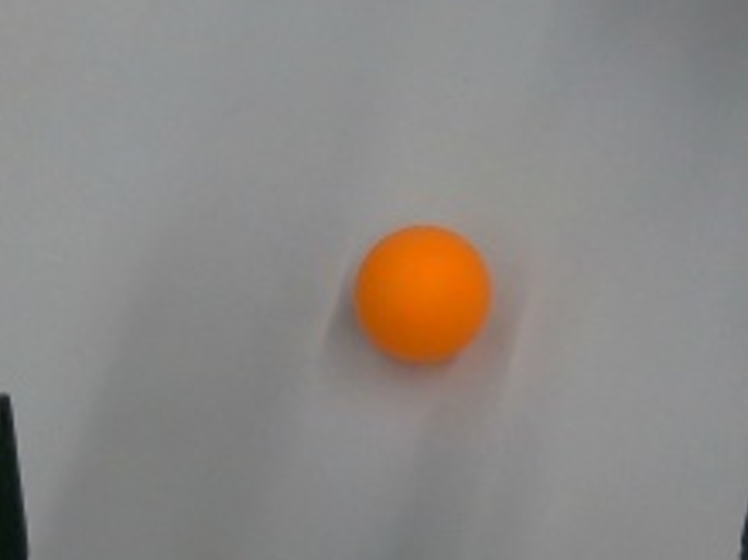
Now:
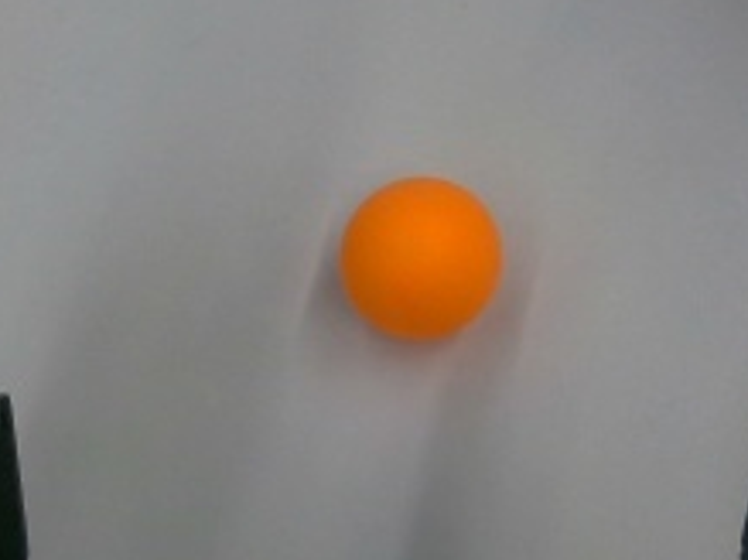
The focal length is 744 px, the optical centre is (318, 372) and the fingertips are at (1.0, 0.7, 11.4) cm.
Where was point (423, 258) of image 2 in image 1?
[424, 292]
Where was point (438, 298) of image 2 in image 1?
[437, 326]
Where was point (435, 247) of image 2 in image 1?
[434, 283]
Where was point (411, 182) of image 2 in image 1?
[415, 229]
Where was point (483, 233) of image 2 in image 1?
[475, 272]
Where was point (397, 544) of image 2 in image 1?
[396, 540]
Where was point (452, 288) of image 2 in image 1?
[449, 318]
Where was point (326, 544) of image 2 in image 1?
[332, 540]
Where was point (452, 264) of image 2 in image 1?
[449, 298]
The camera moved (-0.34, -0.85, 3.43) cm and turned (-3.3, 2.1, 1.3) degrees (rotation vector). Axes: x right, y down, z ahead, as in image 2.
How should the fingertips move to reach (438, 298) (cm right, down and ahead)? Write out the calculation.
In image 1: (437, 326)
Lens distortion: small
Without the rotation = (437, 326) rotated by (3.3, -2.1, -1.3) degrees = (408, 281)
Shift in x = 408 - 438 = -30 px
Pixels from centre = 408 - 318 = 90 px
Depth = (focal length × move right - pixels from centre × move ahead) / shift = (744 × (-0.34) - 90 × 3.43) / (-30) = (-252.96 - 308.7) / (-30) = -561.66 / (-30) = 18.7 cm
Right of the camera = (x - centre x) × depth / focal length = (438 - 318) × 18.7 / 744 = 3.0 cm
Down from the camera = (y - centre y) × depth / focal length = (298 - 372) × 18.7 / 744 = -1.9 cm
Offset = (right, down, depth) - fingertips = (3.0, -1.9, 18.7) - (1.0, 0.7, 11.4) = (2.0, -2.6, 7.3) cm
Would closing now pinch that exact spot? no
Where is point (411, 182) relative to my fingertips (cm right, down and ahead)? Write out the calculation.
In image 1: (415, 229)
Lens distortion: small
Without the rotation = (415, 229) rotated by (3.3, -2.1, -1.3) degrees = (385, 183)
Shift in x = 385 - 411 = -26 px
Pixels from centre = 385 - 318 = 67 px
Depth = (focal length × move right - pixels from centre × move ahead) / shift = (744 × (-0.34) - 67 × 3.43) / (-26) = (-252.96 - 229.81) / (-26) = -482.77 / (-26) = 18.6 cm
Right of the camera = (x - centre x) × depth / focal length = (411 - 318) × 18.6 / 744 = 2.3 cm
Down from the camera = (y - centre y) × depth / focal length = (182 - 372) × 18.6 / 744 = -4.8 cm
Offset = (right, down, depth) - fingertips = (2.3, -4.8, 18.6) - (1.0, 0.7, 11.4) = (1.3, -5.5, 7.2) cm
Would closing now pinch that exact spot? no
